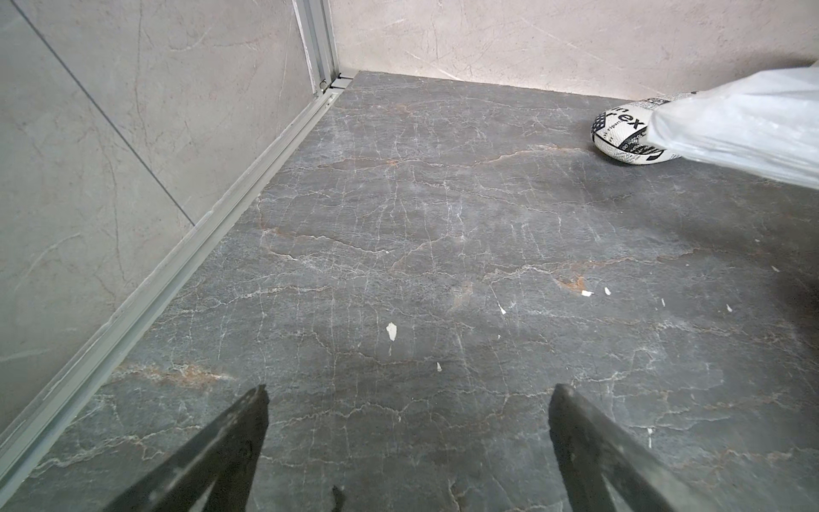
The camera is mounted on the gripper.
What would it take, sideways and vertically, for the arm to point at the white bag at column 746, row 125 (millimeters)? Roughly is fine. Number only. Count right and up as positive.
(180, 72)
the depth at the white bag at column 746, row 125 (millimeters)? Roughly is fine. Number only.
152
